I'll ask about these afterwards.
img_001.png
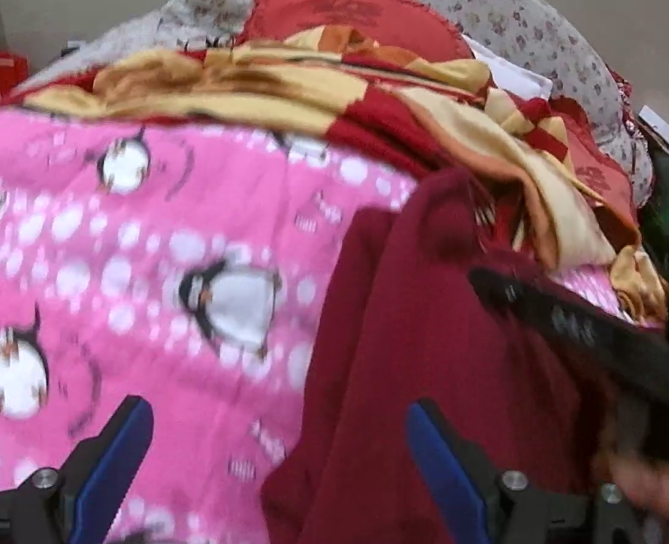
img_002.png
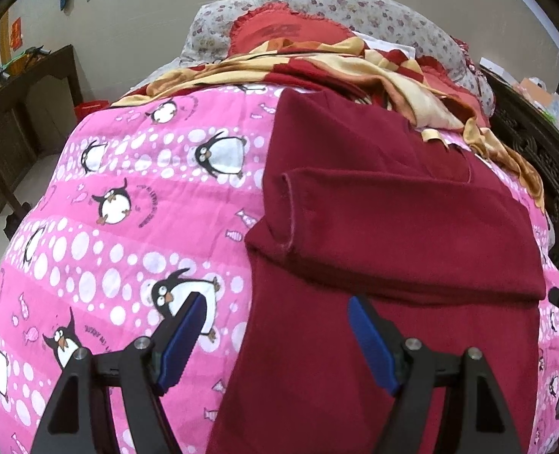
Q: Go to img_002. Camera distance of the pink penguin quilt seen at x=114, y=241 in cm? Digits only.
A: 15.2
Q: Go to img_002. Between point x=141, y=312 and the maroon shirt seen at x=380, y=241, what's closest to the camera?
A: point x=141, y=312
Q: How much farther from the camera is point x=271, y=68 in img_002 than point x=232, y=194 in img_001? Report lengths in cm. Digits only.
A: 6.1
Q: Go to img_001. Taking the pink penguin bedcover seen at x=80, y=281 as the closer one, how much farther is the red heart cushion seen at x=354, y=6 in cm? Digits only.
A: 33.7
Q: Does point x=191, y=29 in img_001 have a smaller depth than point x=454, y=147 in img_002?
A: No
